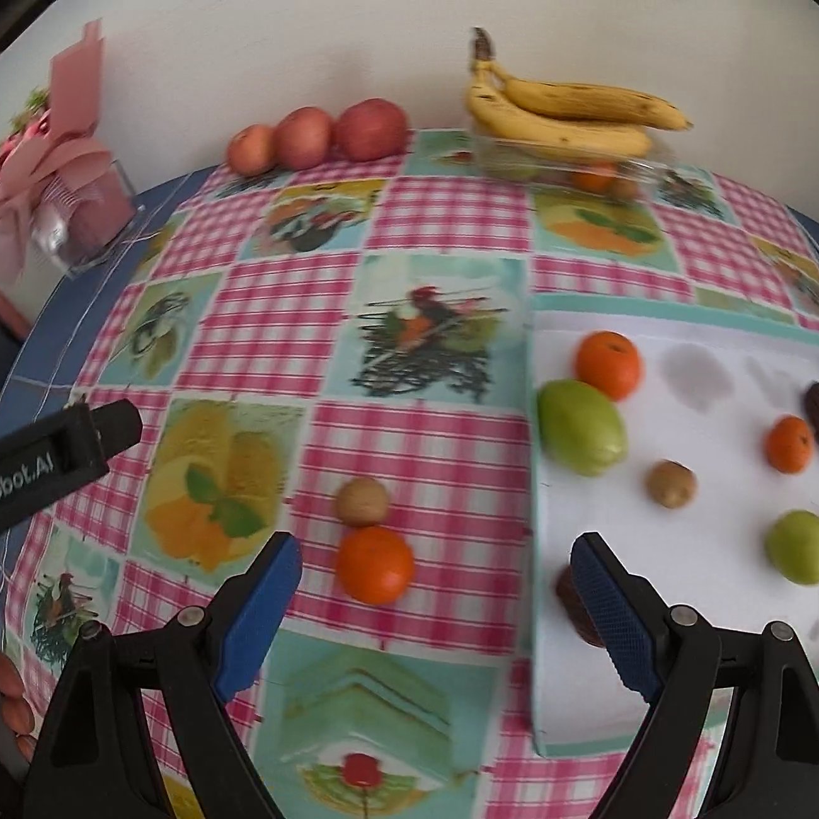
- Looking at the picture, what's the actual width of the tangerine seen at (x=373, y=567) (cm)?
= 3
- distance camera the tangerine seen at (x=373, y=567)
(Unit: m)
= 0.15
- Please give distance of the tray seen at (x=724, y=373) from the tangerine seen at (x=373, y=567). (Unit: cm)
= 24
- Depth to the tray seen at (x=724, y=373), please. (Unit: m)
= 0.20
